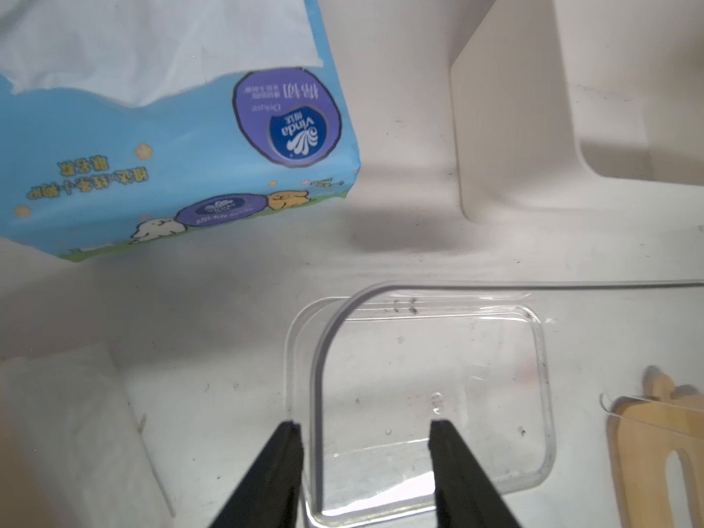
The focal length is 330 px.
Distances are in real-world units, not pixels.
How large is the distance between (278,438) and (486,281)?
0.177 metres

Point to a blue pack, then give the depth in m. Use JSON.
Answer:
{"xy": [168, 163], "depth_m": 0.127}

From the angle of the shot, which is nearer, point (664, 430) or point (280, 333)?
point (280, 333)

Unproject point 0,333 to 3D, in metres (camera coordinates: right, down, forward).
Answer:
(-0.158, 0.029, 0.160)

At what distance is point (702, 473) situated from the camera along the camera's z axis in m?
0.238

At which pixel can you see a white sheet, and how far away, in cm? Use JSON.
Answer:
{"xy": [131, 25], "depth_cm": 12.5}

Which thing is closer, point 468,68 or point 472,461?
point 472,461

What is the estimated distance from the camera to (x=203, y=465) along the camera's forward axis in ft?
0.564

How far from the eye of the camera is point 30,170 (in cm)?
11.8

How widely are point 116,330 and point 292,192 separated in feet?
0.352

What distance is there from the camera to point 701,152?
0.814ft

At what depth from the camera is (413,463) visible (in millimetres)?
196

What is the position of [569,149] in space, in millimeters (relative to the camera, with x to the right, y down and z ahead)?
(95, -47, 138)

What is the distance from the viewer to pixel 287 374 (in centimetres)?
18.6

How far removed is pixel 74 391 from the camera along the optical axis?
0.131m

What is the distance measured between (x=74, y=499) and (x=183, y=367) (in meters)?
0.069

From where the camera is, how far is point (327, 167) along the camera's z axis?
0.148 meters

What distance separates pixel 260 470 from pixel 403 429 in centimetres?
13.7

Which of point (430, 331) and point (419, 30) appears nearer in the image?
point (430, 331)
